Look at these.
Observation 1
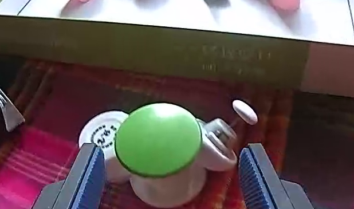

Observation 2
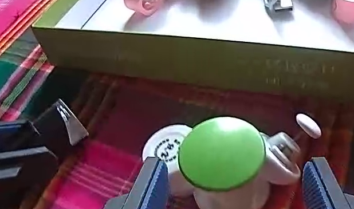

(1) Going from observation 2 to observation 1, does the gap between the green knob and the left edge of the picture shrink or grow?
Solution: shrink
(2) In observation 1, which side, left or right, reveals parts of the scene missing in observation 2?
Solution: right
